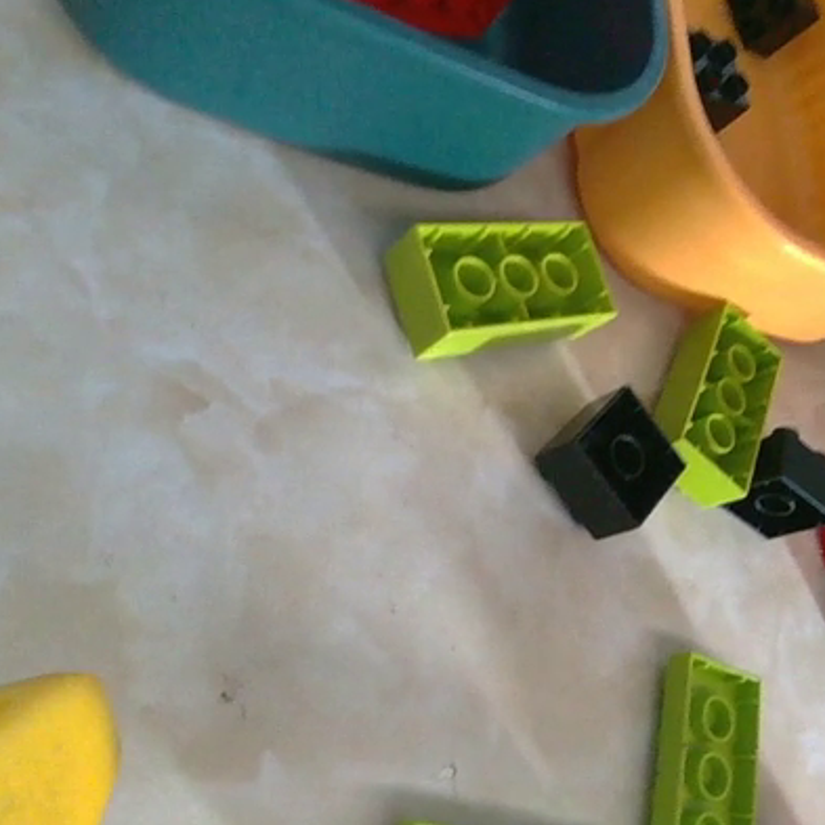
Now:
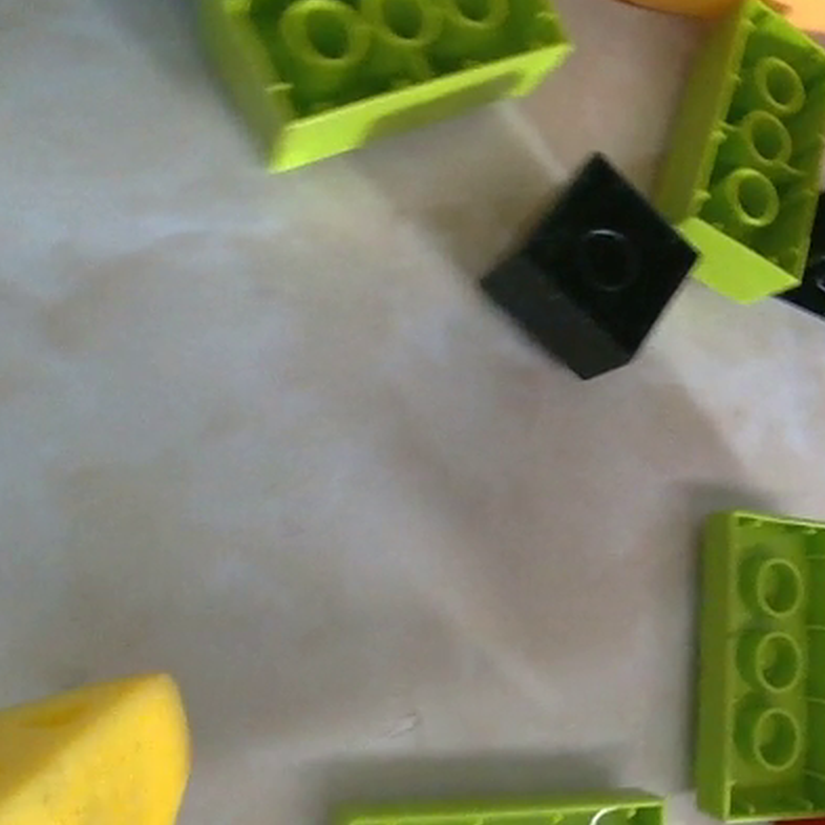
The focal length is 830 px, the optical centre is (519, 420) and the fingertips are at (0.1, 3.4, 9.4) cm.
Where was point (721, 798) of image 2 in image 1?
out of view
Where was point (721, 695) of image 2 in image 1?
[673, 793]
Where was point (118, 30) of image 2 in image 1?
[333, 250]
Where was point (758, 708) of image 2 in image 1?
[698, 811]
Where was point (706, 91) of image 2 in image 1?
[695, 359]
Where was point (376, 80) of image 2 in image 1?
[497, 314]
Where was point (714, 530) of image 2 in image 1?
[675, 667]
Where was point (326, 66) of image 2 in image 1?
[471, 299]
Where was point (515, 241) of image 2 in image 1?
[560, 435]
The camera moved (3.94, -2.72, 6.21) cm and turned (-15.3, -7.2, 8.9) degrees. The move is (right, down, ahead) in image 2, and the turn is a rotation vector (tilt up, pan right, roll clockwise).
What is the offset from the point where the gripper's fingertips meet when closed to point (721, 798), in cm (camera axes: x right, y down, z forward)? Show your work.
Match in image 1: out of view, so can't triangulate
Estimated depth ≈ 16.7 cm
Right of the camera = (x - centre x) * depth / focal length = (721 - 519) * 16.7 / 830 = 4.1 cm
Down from the camera = (y - centre y) * depth / focal length = (798 - 420) * 16.7 / 830 = 7.6 cm
From the fingertips = (right, down, depth) - fingertips = (4.1, 7.6, 16.7) - (0.1, 3.4, 9.4) = (4.0, 4.2, 7.3) cm
Would the fingertips close on that exact spot? no
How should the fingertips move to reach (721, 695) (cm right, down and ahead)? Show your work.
Match in image 1: (673, 793)
Lens distortion: small
Corrected for the turn = (673, 793) rotated by (15.3, 7.2, -8.9) degrees = (806, 524)
Shift in y = 524 - 695 = -171 px
Pixels from centre = 524 - 420 = 104 px
Depth = (focal length * move down - pixels from centre * move ahead) / shift = (830 * (-2.72) - 104 * 6.21) / (-171) = (-2257.6 - 645.84) / (-171) = -2903.44 / (-171) = 17.0 cm
Right of the camera = (x - centre x) * depth / focal length = (721 - 519) * 17.0 / 830 = 4.1 cm
Down from the camera = (y - centre y) * depth / focal length = (695 - 420) * 17.0 / 830 = 5.6 cm
From the fingertips = (right, down, depth) - fingertips = (4.1, 5.6, 17.0) - (0.1, 3.4, 9.4) = (4.0, 2.2, 7.6) cm
Would the fingertips close on that exact spot? no
